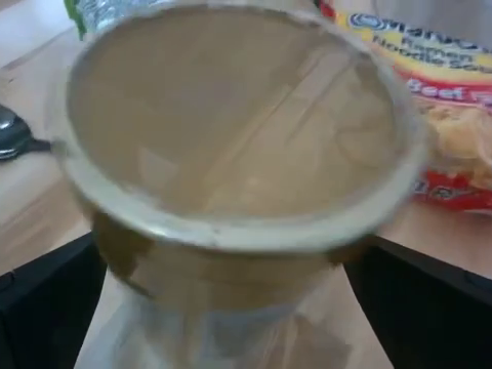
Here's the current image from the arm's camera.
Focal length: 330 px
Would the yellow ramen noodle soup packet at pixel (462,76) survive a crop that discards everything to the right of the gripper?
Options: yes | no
no
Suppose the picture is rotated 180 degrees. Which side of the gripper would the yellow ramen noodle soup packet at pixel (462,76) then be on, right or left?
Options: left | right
left
